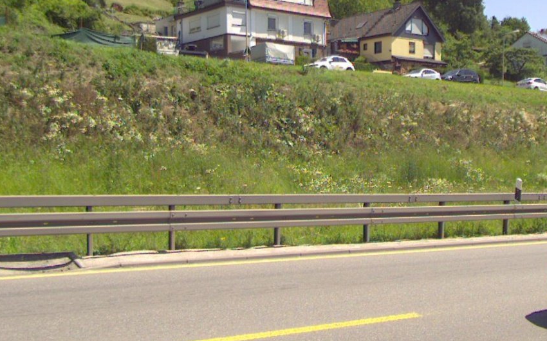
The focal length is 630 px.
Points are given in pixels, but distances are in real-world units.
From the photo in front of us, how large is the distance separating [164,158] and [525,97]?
123ft

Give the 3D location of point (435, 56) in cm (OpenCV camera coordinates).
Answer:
(1956, -1329, 7640)

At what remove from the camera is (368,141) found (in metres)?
29.5

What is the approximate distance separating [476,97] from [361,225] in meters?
35.1

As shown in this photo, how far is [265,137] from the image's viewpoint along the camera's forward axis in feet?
82.5

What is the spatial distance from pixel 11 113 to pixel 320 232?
1229cm

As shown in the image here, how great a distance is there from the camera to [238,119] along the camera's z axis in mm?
25336

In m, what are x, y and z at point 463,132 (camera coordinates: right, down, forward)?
(10.85, -2.09, 36.35)

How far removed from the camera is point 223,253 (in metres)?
9.71

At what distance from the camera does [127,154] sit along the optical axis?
62.2 feet

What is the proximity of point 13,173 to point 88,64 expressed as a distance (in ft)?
30.3

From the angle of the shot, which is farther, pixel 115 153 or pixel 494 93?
pixel 494 93

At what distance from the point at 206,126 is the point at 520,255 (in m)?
15.5

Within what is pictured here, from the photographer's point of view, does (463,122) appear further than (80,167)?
Yes

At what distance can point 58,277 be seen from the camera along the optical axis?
25.3 feet

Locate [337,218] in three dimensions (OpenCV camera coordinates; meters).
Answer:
(1.16, 0.83, 11.54)

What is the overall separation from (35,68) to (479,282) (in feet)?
62.9

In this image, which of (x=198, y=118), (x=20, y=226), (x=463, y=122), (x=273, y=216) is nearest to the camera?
(x=20, y=226)

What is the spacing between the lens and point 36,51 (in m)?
23.9

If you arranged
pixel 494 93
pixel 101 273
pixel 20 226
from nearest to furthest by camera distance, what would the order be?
pixel 101 273 < pixel 20 226 < pixel 494 93

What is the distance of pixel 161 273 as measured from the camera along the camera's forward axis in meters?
8.23

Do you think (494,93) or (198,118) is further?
(494,93)

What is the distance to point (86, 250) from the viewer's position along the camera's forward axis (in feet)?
31.5
